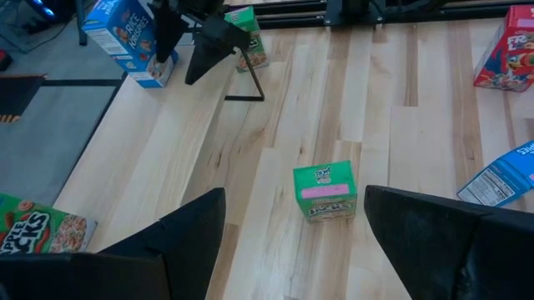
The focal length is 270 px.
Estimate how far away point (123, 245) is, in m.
0.063
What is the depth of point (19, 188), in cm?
173.6
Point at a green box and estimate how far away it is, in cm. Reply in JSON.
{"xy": [324, 191], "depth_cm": 31.9}
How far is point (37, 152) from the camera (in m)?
1.866
